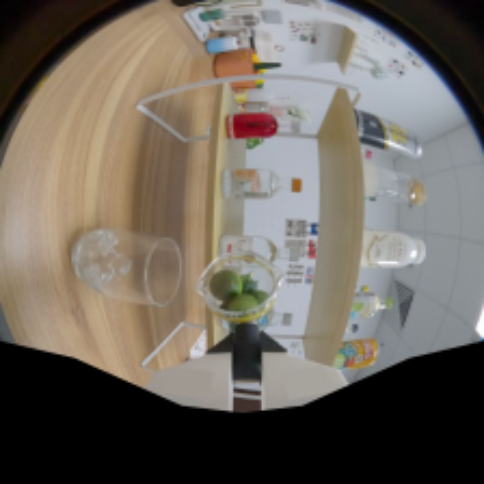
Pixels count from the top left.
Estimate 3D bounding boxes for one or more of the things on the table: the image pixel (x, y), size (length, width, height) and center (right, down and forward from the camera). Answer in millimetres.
1. clear drinking glass: [128, 266], [64, 63, 135], [-134, 23, 162] mm

